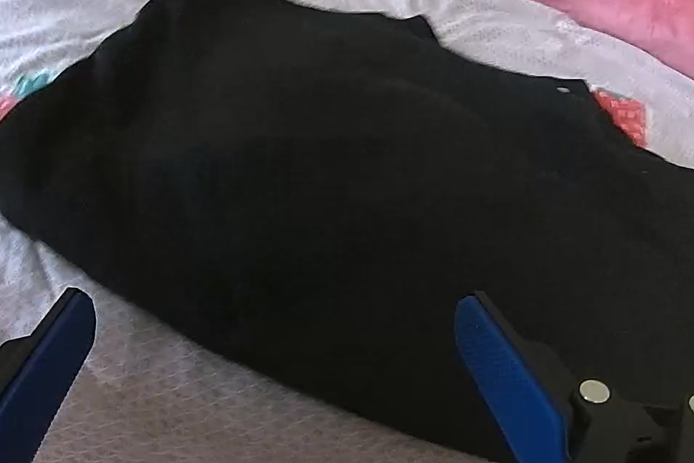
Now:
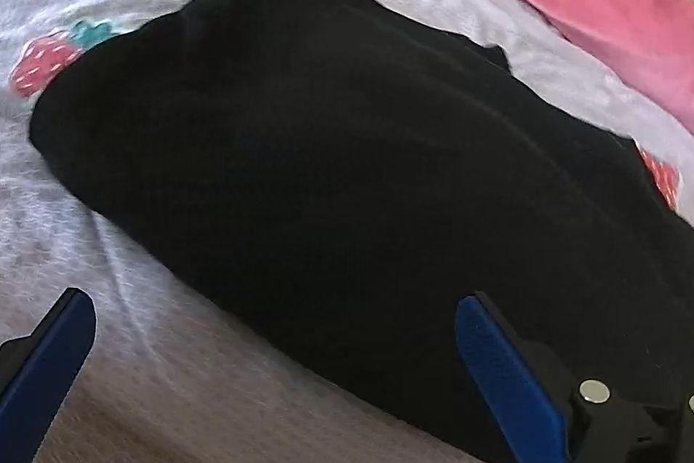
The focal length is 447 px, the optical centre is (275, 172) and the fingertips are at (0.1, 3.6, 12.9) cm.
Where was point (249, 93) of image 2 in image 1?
[170, 116]
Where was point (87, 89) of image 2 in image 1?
[17, 136]
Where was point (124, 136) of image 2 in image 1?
[51, 172]
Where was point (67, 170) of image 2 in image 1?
[7, 209]
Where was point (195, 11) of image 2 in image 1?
[106, 50]
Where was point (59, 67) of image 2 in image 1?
out of view
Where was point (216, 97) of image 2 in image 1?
[138, 124]
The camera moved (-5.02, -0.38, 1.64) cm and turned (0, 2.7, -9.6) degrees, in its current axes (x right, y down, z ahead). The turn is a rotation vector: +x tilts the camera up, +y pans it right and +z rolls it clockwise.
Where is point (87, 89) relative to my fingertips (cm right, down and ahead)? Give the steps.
In image 1: (17, 136)
Lens distortion: too large to triangulate
Depth by eye ~ 15.7 cm
Right of the camera ~ -7.1 cm
Down from the camera ~ -3.1 cm
From the fingertips = (right, down, depth) - fingertips = (-7.1, -3.1, 15.7) - (0.1, 3.6, 12.9) = (-7.2, -6.7, 2.8) cm
Between the fingers? no
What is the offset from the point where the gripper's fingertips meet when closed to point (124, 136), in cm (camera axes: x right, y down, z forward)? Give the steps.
In image 1: (51, 172)
Lens distortion: too large to triangulate
Depth by eye ~ 15.8 cm
Right of the camera ~ -5.6 cm
Down from the camera ~ -1.3 cm
From the fingertips = (right, down, depth) - fingertips = (-5.6, -1.3, 15.8) - (0.1, 3.6, 12.9) = (-5.7, -4.9, 2.9) cm
Between the fingers? no
